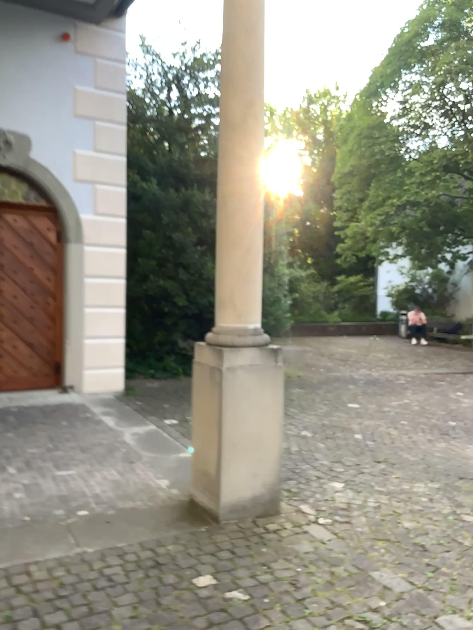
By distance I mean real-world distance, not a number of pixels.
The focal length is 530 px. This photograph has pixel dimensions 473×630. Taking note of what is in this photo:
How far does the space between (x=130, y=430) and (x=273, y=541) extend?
7.03 ft

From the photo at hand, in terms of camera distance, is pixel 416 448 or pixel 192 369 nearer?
pixel 192 369

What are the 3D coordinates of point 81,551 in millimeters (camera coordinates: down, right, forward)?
(1168, -740, 2547)

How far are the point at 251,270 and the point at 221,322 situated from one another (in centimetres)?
35

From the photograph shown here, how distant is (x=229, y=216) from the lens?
3.03m

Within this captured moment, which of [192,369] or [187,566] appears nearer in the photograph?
[187,566]

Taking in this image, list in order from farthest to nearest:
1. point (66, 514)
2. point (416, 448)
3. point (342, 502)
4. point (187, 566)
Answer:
point (416, 448) → point (342, 502) → point (66, 514) → point (187, 566)

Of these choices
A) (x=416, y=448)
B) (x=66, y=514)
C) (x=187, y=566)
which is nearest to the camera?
(x=187, y=566)

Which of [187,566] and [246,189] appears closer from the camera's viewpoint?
[187,566]

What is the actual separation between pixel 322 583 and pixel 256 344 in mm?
1252

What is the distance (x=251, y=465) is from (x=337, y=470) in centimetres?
122

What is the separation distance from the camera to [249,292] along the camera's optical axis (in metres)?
3.07

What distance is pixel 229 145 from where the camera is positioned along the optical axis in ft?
9.94

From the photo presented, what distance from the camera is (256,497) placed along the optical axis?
3105 millimetres

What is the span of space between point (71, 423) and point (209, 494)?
2087mm

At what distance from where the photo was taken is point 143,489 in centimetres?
333

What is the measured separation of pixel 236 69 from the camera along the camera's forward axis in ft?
9.91

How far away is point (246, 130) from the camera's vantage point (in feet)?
9.86

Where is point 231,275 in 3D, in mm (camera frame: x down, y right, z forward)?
(-186, -22, 3043)

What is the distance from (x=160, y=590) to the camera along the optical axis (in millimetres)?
2244

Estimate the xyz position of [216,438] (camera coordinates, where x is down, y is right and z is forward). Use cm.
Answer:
(73, -10, 298)

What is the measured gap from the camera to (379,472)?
4047 millimetres

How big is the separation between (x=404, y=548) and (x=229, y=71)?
9.19 ft
